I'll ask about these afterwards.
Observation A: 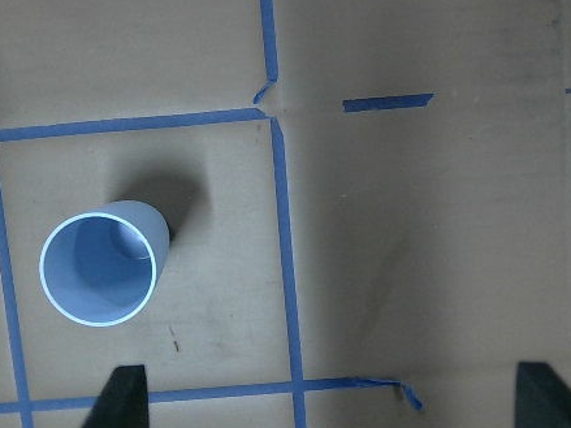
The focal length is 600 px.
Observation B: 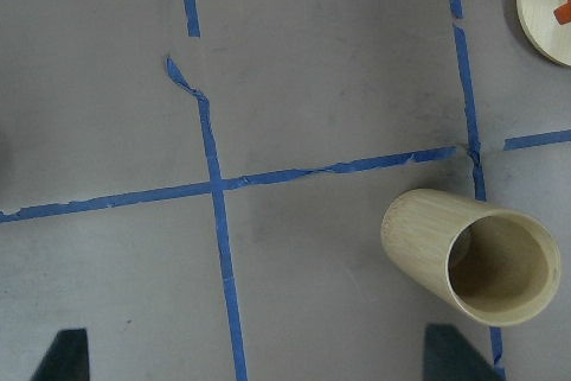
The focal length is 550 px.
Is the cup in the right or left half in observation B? Right.
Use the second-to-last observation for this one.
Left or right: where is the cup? Left.
